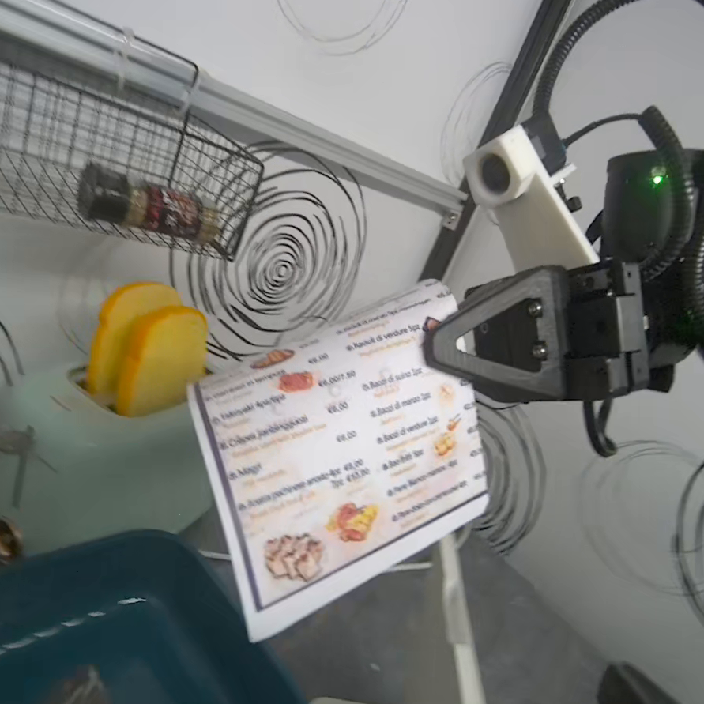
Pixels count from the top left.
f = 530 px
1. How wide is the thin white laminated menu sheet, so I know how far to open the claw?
0.135 meters
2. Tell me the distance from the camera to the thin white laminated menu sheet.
0.244 meters
